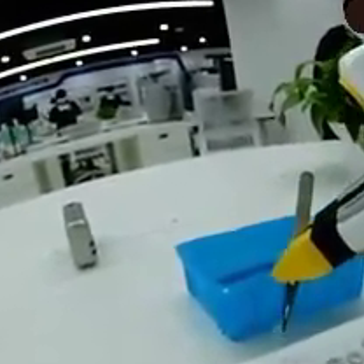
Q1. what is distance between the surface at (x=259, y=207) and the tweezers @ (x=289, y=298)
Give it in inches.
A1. about 15.1 inches

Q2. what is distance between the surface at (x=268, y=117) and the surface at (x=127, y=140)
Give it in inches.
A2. about 46.9 inches

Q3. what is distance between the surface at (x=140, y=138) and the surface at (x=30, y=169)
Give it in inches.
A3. about 32.4 inches

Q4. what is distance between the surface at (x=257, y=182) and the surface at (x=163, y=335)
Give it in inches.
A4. about 20.7 inches

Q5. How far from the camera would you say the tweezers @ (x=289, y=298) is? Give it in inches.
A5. about 9.9 inches

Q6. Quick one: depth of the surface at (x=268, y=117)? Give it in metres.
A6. about 3.120 metres

